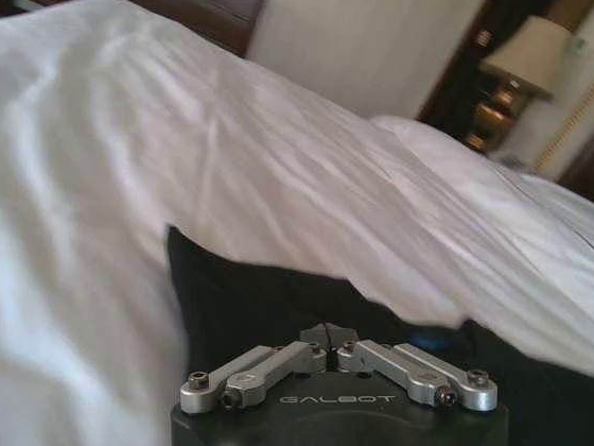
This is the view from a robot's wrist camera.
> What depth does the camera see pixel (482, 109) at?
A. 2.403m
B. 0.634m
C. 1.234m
A
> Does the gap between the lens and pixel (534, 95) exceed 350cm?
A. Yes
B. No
B
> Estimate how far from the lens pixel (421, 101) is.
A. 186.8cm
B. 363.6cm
B
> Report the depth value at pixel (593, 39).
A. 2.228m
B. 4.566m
A
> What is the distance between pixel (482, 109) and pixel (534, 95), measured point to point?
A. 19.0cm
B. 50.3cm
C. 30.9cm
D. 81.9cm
C
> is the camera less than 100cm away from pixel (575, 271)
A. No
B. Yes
B
